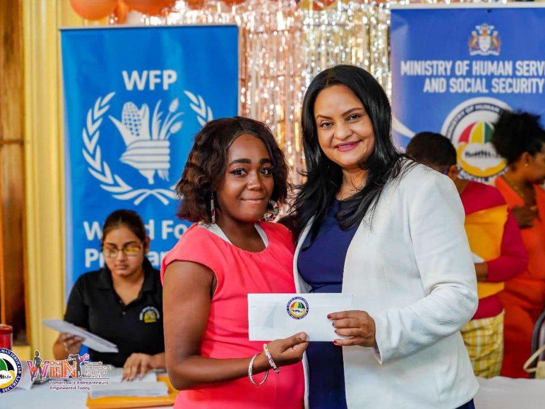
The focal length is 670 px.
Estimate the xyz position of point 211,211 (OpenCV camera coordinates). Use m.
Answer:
(-0.18, 0.02, 1.97)

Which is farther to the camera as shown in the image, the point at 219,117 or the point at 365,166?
the point at 219,117

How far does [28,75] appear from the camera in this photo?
460cm

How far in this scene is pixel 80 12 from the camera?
4.19 metres

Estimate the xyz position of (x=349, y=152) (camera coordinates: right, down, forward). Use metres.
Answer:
(0.22, -0.15, 1.93)

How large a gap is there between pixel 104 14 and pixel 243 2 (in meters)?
0.90

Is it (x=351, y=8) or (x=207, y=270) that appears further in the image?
(x=351, y=8)

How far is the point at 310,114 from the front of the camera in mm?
2041

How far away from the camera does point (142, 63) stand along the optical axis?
4096 mm

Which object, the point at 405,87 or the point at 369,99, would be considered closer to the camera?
the point at 369,99

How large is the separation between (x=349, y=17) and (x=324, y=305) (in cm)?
316

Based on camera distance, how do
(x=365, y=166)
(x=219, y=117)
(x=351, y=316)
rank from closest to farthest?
(x=351, y=316) < (x=365, y=166) < (x=219, y=117)

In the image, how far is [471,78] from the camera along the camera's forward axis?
402cm

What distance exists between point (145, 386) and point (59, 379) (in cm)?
36

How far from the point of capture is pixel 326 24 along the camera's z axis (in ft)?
14.6

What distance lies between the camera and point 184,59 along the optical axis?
4.08 metres

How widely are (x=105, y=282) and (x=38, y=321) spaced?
4.94ft

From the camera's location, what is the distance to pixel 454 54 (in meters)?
4.03

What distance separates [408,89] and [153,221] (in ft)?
5.71

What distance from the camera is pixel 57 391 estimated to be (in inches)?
97.4

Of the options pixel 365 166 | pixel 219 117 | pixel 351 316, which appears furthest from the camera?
pixel 219 117

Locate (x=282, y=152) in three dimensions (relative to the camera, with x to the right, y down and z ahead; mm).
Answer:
(32, -163, 2107)

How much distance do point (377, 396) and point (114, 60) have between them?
296 cm
